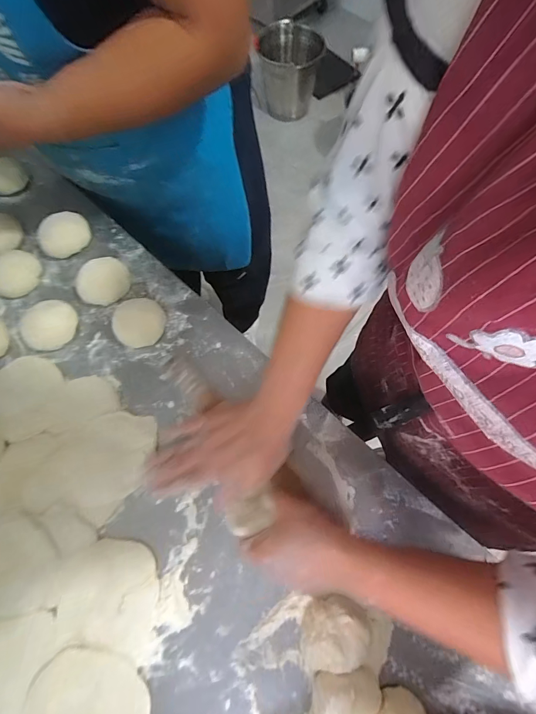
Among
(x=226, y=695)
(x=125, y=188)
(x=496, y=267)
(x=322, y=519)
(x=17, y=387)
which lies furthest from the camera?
(x=125, y=188)

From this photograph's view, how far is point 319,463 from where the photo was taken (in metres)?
0.415

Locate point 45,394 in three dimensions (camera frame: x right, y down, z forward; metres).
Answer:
(-0.279, 0.047, 0.438)

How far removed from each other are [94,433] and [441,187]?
0.412m

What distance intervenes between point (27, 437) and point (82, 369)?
3.92 inches

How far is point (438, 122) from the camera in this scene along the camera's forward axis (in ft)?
0.559

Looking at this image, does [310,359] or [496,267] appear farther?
[310,359]

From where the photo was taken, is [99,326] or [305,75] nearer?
[99,326]

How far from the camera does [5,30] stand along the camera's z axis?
34.0 cm

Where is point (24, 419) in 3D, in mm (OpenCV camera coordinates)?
(-297, 76, 427)

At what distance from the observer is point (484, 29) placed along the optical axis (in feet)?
0.445

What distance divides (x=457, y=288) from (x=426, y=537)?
0.330 meters

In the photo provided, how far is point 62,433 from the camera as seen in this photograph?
41.4 centimetres

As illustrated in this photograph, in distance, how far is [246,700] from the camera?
33.0 centimetres

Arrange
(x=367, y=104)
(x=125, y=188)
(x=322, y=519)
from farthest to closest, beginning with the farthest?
(x=125, y=188) → (x=322, y=519) → (x=367, y=104)

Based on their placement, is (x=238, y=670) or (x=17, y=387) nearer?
(x=238, y=670)

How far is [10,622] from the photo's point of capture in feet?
1.136

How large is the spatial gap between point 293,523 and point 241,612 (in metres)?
0.142

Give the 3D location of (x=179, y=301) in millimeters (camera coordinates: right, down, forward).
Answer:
(-123, -78, 489)

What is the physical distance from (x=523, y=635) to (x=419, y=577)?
0.198ft

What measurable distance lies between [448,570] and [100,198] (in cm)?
68.4

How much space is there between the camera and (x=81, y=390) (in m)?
0.441

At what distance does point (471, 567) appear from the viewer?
251mm
